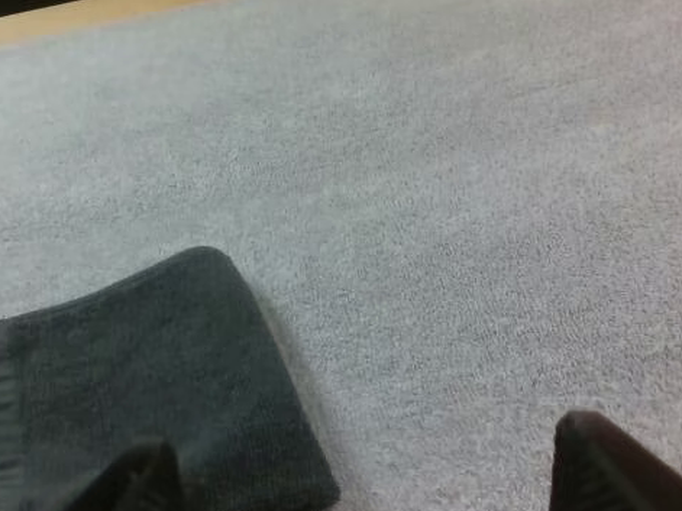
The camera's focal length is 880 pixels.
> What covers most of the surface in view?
A light grey, textured fabric that looks like terry cloth covers most of it.
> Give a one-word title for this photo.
Fabric
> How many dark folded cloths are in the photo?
Just one
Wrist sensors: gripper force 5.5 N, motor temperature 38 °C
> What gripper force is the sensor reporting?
The sensor reports a gripper force of 5.5 N.
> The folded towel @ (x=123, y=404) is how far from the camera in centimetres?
36.0 cm
